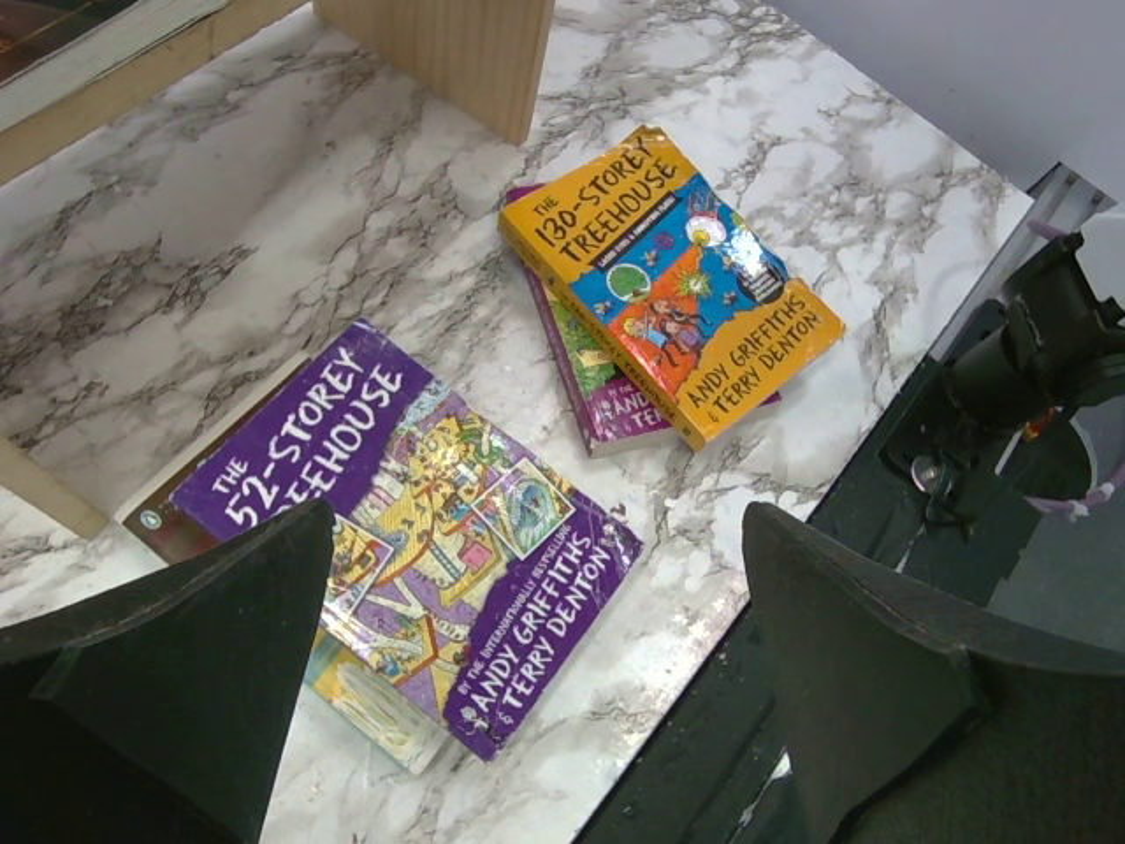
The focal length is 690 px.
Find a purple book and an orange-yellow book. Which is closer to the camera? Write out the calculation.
Purple book: at (475, 563), depth ≈ 34.0 cm
Orange-yellow book: at (630, 238), depth ≈ 44.6 cm
Compare the depths: 34.0 < 44.6
Answer: purple book
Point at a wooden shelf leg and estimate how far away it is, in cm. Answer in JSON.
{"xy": [475, 51], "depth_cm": 48.2}
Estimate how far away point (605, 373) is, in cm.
42.8
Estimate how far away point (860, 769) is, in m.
0.091
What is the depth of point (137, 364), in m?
0.394
